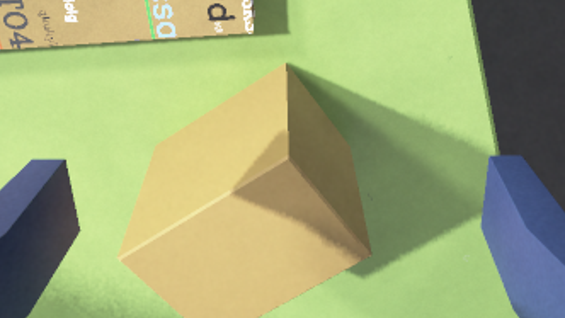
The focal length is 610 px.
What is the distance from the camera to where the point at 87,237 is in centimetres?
27.8

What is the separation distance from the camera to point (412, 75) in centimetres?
23.7

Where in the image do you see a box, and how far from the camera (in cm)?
(247, 208), 18.6 cm

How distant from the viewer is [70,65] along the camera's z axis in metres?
0.235

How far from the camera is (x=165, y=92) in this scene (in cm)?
24.1

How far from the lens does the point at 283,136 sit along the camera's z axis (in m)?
0.187
